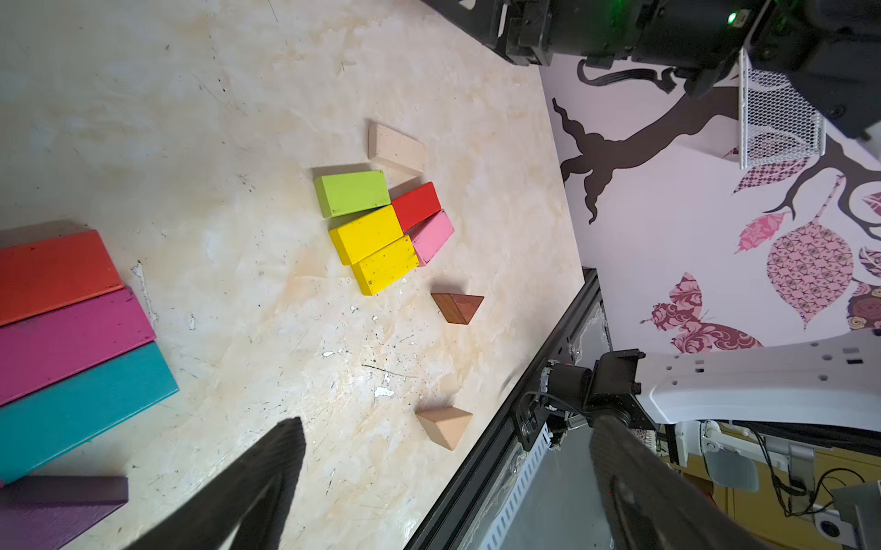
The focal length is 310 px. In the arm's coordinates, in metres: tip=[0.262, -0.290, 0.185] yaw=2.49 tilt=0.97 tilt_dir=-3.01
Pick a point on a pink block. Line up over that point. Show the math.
Pink block: pixel (96, 331)
Spot straight below the gripper: (266, 370)
Offset right in the picture ≈ -0.081 m
Offset up in the picture ≈ 0.029 m
Picture right, in the arm's axes = (cos(yaw), sin(yaw)) = (cos(2.49), sin(2.49)) = (-0.795, 0.606)
Picture up, in the arm's axes = (-sin(yaw), cos(yaw)) = (-0.606, -0.795)
Move = offset right × picture right + offset up × picture up = -0.081 × (-0.795, 0.606) + 0.029 × (-0.606, -0.795) = (0.047, -0.072) m
Target = tip + move = (0.262, -0.290) + (0.047, -0.072) = (0.309, -0.362) m
Distance to move = √(0.047² + (-0.072)²) = 0.086 m
Lined up to begin with (within 0.02 m)? 0.086 ≥ 0.02, so no
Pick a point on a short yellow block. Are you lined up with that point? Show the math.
Short yellow block: pixel (390, 262)
Spot straight below the gripper: (266, 370)
Offset right in the picture ≈ 0.090 m
Offset up in the picture ≈ 0.079 m
Picture right, in the arm's axes = (cos(yaw), sin(yaw)) = (cos(2.49), sin(2.49)) = (-0.795, 0.606)
Picture up, in the arm's axes = (-sin(yaw), cos(yaw)) = (-0.606, -0.795)
Move = offset right × picture right + offset up × picture up = 0.090 × (-0.795, 0.606) + 0.079 × (-0.606, -0.795) = (-0.119, -0.008) m
Target = tip + move = (0.262, -0.290) + (-0.119, -0.008) = (0.143, -0.298) m
Distance to move = √((-0.119)² + (-0.008)²) = 0.119 m
Lined up (within 0.02 m)? 0.119 ≥ 0.02, so no
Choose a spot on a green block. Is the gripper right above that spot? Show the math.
Green block: pixel (356, 191)
Spot straight below the gripper: (266, 370)
Offset right in the picture ≈ 0.053 m
Offset up in the picture ≈ 0.131 m
Picture right, in the arm's axes = (cos(yaw), sin(yaw)) = (cos(2.49), sin(2.49)) = (-0.795, 0.606)
Picture up, in the arm's axes = (-sin(yaw), cos(yaw)) = (-0.606, -0.795)
Move = offset right × picture right + offset up × picture up = 0.053 × (-0.795, 0.606) + 0.131 × (-0.606, -0.795) = (-0.122, -0.072) m
Target = tip + move = (0.262, -0.290) + (-0.122, -0.072) = (0.140, -0.362) m
Distance to move = √((-0.122)² + (-0.072)²) = 0.142 m
Lined up (within 0.02 m)? 0.142 ≥ 0.02, so no
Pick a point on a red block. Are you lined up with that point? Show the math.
Red block: pixel (417, 205)
Spot straight below the gripper: (266, 370)
Offset right in the picture ≈ 0.121 m
Offset up in the picture ≈ 0.136 m
Picture right, in the arm's axes = (cos(yaw), sin(yaw)) = (cos(2.49), sin(2.49)) = (-0.795, 0.606)
Picture up, in the arm's axes = (-sin(yaw), cos(yaw)) = (-0.606, -0.795)
Move = offset right × picture right + offset up × picture up = 0.121 × (-0.795, 0.606) + 0.136 × (-0.606, -0.795) = (-0.179, -0.035) m
Target = tip + move = (0.262, -0.290) + (-0.179, -0.035) = (0.083, -0.325) m
Distance to move = √((-0.179)² + (-0.035)²) = 0.182 m
Lined up (within 0.02 m)? 0.182 ≥ 0.02, so no
